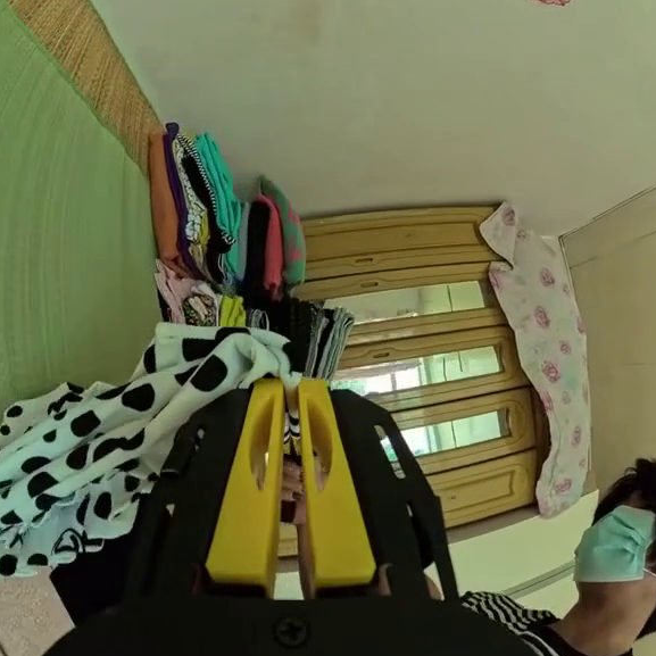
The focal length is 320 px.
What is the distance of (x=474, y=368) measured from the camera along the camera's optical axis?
2733 mm

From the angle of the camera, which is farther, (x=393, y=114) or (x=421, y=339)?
(x=421, y=339)

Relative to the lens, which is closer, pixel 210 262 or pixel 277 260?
pixel 210 262

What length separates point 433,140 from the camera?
198.1cm

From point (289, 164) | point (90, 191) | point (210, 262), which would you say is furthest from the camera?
point (289, 164)

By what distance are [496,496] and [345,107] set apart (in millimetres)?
3276

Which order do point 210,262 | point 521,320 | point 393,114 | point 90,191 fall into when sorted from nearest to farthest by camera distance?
point 90,191
point 210,262
point 393,114
point 521,320

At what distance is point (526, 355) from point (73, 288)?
313.8cm

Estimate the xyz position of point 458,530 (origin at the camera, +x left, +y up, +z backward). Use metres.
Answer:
(-1.314, -1.847, -2.528)

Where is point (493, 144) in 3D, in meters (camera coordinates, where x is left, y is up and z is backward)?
(-1.208, 1.359, -2.011)

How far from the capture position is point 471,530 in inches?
98.36

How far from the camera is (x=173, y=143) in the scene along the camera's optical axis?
1200mm

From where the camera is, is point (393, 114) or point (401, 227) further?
point (401, 227)

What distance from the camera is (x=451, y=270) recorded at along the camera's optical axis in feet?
9.157

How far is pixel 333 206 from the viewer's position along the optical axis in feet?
9.154

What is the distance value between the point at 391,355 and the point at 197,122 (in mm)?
2194

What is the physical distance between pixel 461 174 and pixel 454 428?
2148mm

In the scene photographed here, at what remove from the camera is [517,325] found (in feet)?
8.771

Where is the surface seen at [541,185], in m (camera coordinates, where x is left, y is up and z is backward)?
(-1.991, 1.393, -2.539)

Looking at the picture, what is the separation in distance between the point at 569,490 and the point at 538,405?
94.8 cm

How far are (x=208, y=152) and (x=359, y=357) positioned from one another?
6.343 feet

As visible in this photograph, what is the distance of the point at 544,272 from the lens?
9.210 feet

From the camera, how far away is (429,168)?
7.658ft
